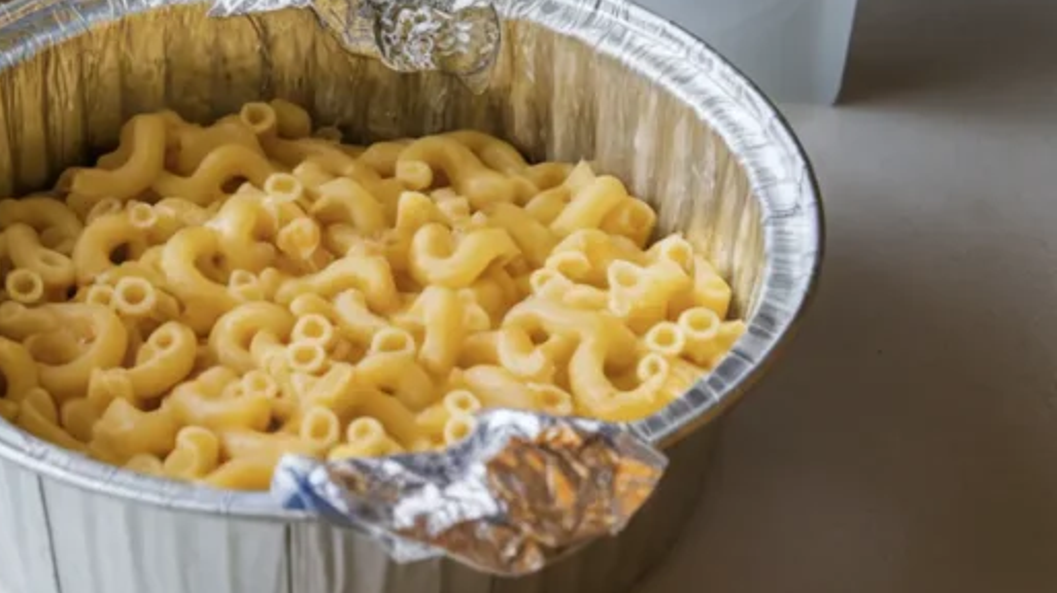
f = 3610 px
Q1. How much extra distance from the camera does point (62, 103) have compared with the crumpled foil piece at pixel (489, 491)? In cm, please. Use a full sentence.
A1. From the viewpoint, point (62, 103) is farther than the crumpled foil piece at pixel (489, 491) by approximately 19.0 cm.

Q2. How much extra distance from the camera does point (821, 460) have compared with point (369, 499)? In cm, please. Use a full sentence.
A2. From the viewpoint, point (821, 460) is farther than point (369, 499) by approximately 12.0 cm.

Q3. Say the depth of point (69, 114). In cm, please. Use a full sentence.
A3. Point (69, 114) is at a depth of 98.8 cm.

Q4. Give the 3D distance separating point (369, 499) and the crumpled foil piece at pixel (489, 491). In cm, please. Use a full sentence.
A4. A string stretched from point (369, 499) to the crumpled foil piece at pixel (489, 491) would measure 2.6 cm.

